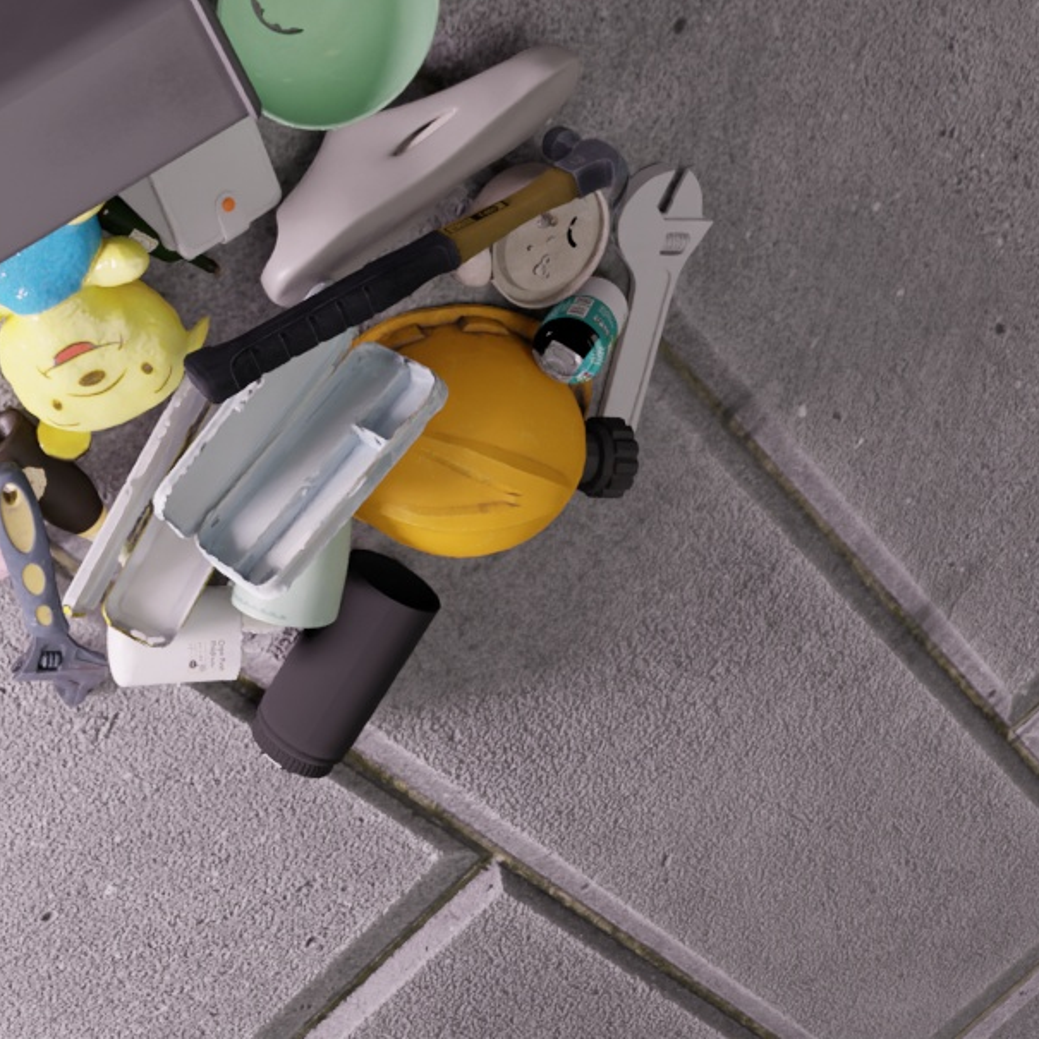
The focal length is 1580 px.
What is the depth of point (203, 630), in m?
1.198
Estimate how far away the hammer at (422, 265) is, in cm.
105.5
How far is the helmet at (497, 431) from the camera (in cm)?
121.6
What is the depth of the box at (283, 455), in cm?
109.8
